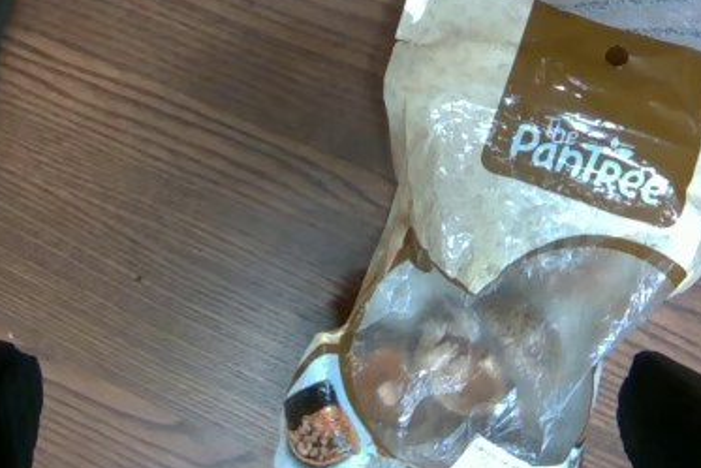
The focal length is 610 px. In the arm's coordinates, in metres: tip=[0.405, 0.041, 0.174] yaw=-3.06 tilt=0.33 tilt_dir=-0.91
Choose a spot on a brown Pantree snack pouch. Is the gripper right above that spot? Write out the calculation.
Brown Pantree snack pouch: at (598, 151)
Where the gripper would land: (394, 179)
Gap right in the image ≈ 0.072 m
Gap up in the image ≈ 0.018 m
Image right, in the arm's axes = (cos(yaw), sin(yaw)) = (cos(-3.06), sin(-3.06)) = (-0.997, -0.082)
Image up, in the arm's axes = (-sin(yaw), cos(yaw)) = (0.082, -0.997)
Move = gap right * image right + gap up * image up = 0.072 * (-0.997, -0.082) + 0.018 * (0.082, -0.997) = (-0.070, -0.024) m
Target = tip + move = (0.405, 0.041) + (-0.070, -0.024) = (0.335, 0.017) m
Length of the move = sqrt((-0.070)^2 + (-0.024)^2) = 0.074 m
Lined up (within 0.02 m)? 0.074 >= 0.02, so no
